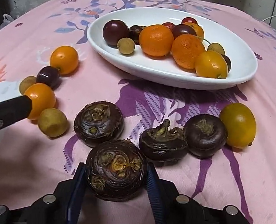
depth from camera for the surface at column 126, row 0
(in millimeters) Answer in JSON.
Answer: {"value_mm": 430}
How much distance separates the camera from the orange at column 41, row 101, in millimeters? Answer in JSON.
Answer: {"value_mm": 139}
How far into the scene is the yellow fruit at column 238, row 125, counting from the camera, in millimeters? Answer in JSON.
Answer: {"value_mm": 126}
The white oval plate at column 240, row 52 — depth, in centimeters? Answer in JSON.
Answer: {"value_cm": 23}
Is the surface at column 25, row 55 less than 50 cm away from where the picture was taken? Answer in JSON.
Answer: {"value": true}
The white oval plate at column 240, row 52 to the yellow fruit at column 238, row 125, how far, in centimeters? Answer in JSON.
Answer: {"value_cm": 18}
